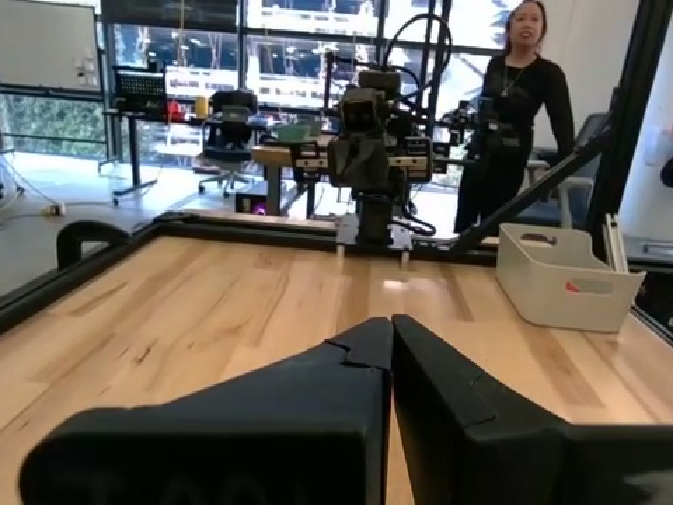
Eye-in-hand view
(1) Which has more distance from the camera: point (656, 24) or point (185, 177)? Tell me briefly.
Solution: That would be point (185, 177).
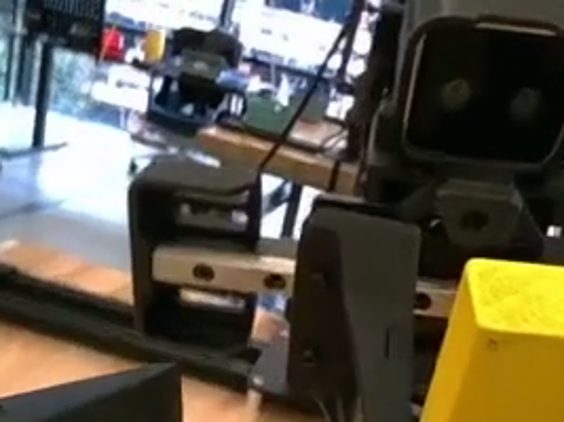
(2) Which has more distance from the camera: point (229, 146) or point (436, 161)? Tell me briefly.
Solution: That would be point (229, 146).
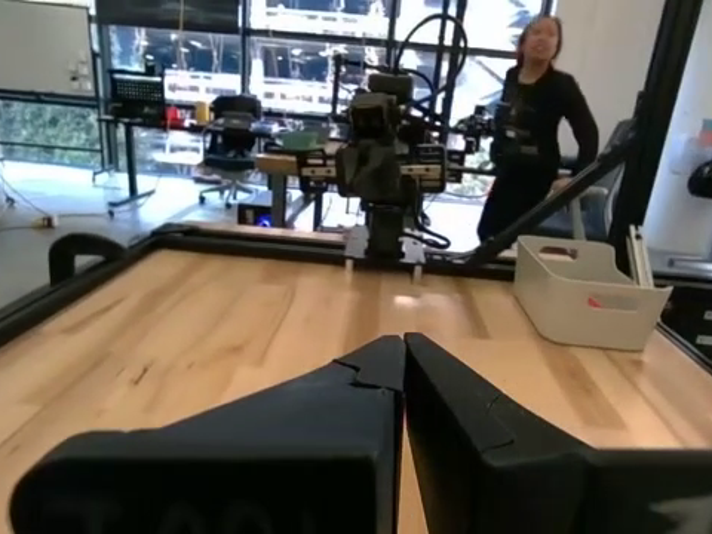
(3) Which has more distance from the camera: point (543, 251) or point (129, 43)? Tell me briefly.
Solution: That would be point (129, 43).
